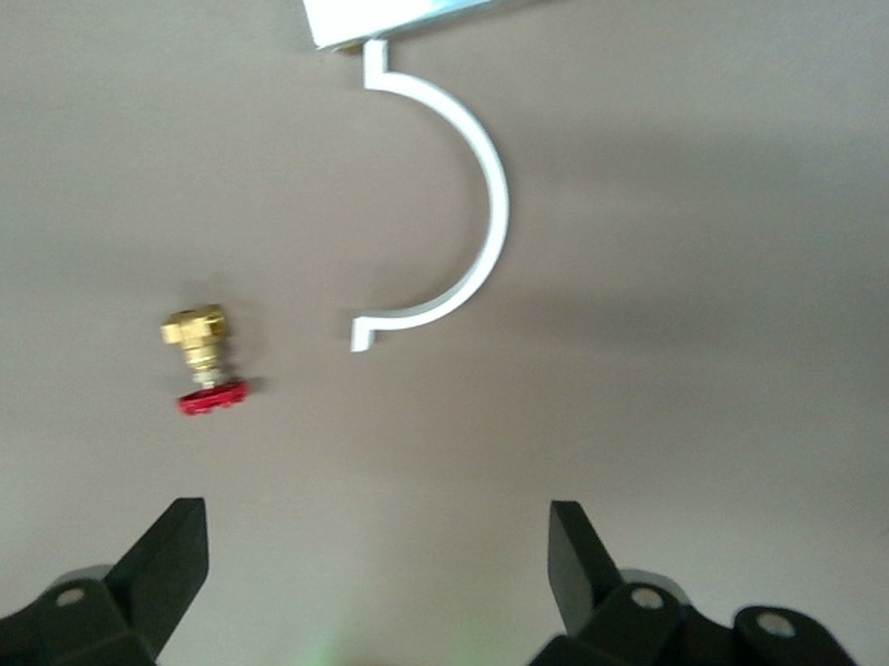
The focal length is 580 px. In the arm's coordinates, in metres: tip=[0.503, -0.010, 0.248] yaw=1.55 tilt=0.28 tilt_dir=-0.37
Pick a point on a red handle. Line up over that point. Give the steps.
Red handle: pixel (213, 398)
Spot straight below the gripper: (433, 276)
Offset right in the picture ≈ -0.156 m
Offset up in the picture ≈ -0.081 m
Picture right, in the arm's axes = (cos(yaw), sin(yaw)) = (cos(1.55), sin(1.55)) = (0.021, 1.000)
Picture up, in the arm's axes = (-sin(yaw), cos(yaw)) = (-1.000, 0.021)
Move = offset right * picture right + offset up * picture up = -0.156 * (0.021, 1.000) + (-0.081) * (-1.000, 0.021) = (0.078, -0.158) m
New position = tip + move = (0.503, -0.010) + (0.078, -0.158) = (0.581, -0.168) m
Length of the move = sqrt(0.078^2 + (-0.158)^2) = 0.176 m
Lined up before the move (within 0.02 m)? 0.176 >= 0.02, so no
